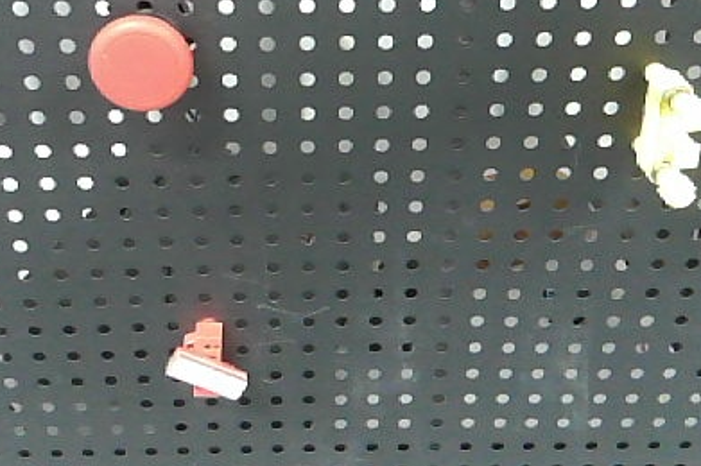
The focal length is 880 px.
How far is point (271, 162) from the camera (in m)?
0.375
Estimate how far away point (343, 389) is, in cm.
43.3
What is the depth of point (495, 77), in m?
0.359
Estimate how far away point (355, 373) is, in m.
0.428
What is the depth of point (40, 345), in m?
0.416
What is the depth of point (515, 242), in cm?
39.5
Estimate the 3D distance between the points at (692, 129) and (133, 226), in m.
0.232
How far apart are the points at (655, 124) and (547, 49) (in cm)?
5.3
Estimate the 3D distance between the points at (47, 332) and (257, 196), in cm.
12.3
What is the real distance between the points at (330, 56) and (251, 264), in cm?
10.6
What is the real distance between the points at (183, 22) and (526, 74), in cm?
13.9
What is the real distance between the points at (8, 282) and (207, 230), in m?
0.095
